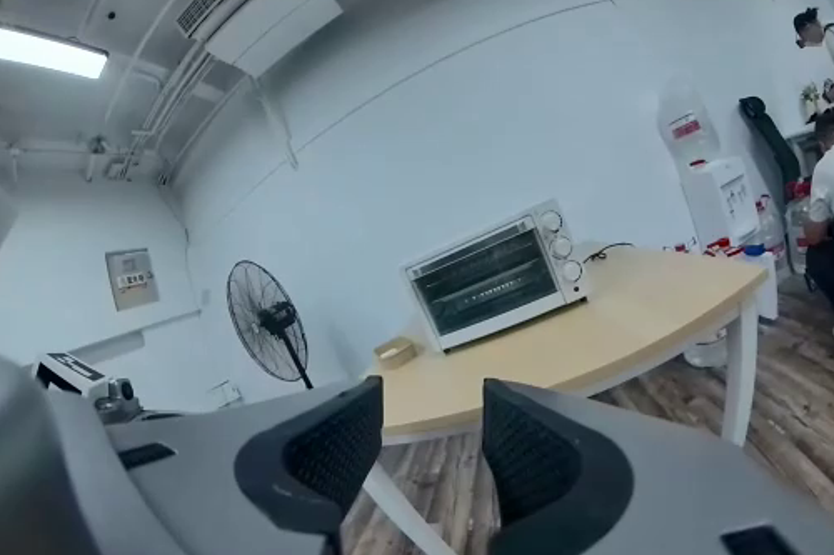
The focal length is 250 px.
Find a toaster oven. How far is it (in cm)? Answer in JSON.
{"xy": [496, 275], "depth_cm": 61.7}
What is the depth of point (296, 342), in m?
1.445
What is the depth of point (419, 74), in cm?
143.4
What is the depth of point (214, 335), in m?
2.192
